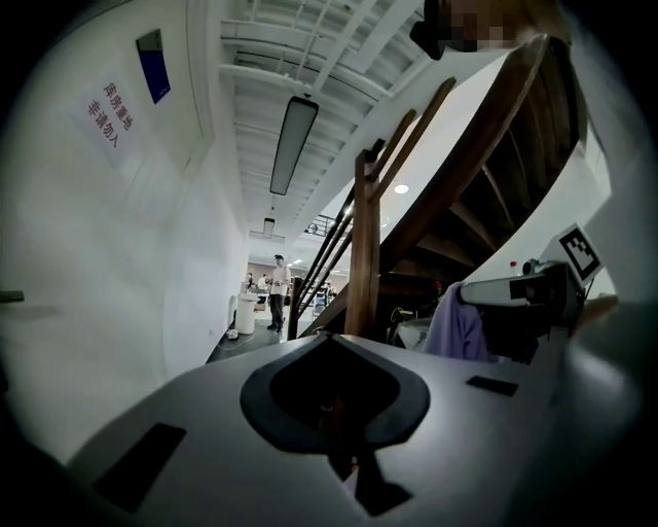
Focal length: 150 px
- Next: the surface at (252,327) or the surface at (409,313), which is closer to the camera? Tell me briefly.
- Going with the surface at (409,313).
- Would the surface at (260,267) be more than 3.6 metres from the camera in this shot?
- yes
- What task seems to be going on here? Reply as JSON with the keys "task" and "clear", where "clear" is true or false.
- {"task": "no specific task can be made out; the camera is looking across an indoor space", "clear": false}
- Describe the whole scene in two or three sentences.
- A wide fisheye view shows an indoor space with a white wall on the left, a white ceiling with hanging lights, and a dark brown staircase on the right. Someone is standing in the background near a white bin-like container, and a purple cloth hangs among equipment beneath the stairs. A grey surface with dark patches and a black opening fills the foreground.
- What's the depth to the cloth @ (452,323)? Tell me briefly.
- Looks like 0.14 metres.
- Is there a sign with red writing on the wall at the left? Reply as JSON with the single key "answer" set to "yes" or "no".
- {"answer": "yes"}
